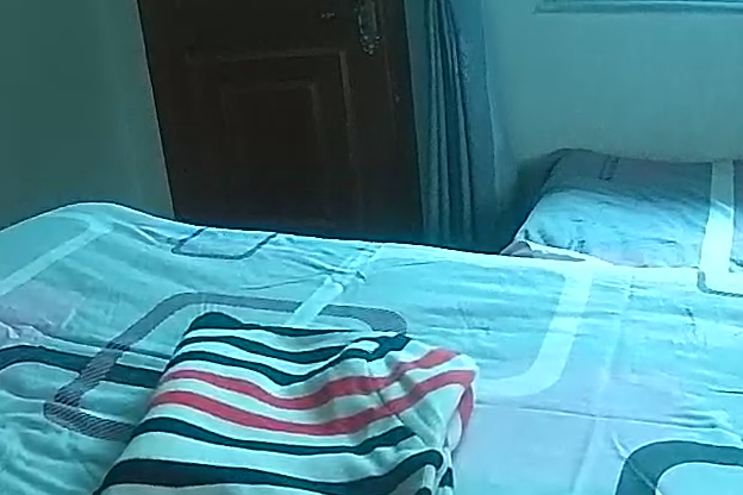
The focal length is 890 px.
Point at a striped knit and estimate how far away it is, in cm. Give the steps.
Pixel: (287, 457)
Endpoints: (126, 448), (452, 482)
Apparent size = sqrt((452 - 126)**2 + (482 - 448)**2) = 328 px
True size ~ 21.3 cm
Depth = focal length * true size / apparent size = 890 * 21.3 / 328 = 57.8 cm
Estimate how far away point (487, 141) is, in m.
2.180
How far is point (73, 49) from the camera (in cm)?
236.8
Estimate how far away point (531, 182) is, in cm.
222.5
